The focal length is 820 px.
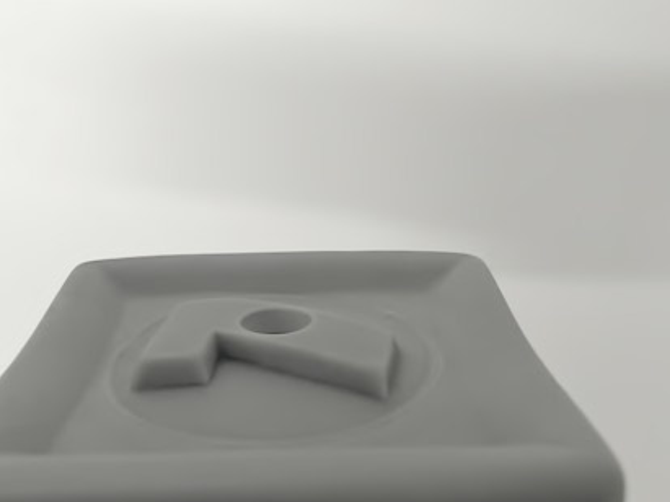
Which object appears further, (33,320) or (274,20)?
(33,320)

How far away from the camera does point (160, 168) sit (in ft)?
0.775

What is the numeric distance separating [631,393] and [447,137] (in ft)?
0.330

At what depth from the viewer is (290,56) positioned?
22.9cm

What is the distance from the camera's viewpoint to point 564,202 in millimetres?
244

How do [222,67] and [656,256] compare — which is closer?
[222,67]

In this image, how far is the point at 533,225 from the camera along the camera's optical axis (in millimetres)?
246

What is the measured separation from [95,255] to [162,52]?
0.063 metres

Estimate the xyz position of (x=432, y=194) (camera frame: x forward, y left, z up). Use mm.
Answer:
(242, -28, 16)

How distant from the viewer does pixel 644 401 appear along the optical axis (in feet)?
0.864

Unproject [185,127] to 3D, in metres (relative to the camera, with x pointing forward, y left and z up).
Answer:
(0.233, 0.043, 0.035)

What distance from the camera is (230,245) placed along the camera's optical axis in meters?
0.244

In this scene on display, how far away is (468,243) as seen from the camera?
246 millimetres

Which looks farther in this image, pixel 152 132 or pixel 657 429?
pixel 657 429

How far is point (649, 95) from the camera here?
0.236 meters

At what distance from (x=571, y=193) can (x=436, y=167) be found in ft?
0.132

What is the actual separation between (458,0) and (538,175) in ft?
0.179

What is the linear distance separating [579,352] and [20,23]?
189 millimetres

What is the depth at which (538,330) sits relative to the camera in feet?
0.837

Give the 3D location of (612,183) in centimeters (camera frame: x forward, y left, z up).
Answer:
(24.3, -8.0, 2.0)

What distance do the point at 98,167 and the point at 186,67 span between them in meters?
0.039
